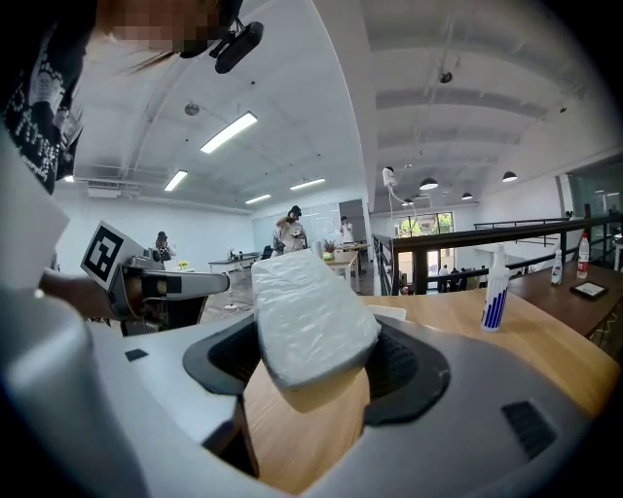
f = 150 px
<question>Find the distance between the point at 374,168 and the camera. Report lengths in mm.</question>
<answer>Somewhere near 2235 mm.</answer>
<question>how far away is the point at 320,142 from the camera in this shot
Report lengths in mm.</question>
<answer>That's 3571 mm.</answer>
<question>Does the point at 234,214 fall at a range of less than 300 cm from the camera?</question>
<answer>no</answer>
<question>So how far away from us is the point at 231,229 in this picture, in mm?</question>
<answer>Roughly 5906 mm from the viewpoint.</answer>
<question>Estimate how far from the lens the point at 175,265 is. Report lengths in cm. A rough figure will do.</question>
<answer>Somewhere near 223 cm.</answer>
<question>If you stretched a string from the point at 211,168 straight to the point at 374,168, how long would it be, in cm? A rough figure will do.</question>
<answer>I get 473 cm.</answer>
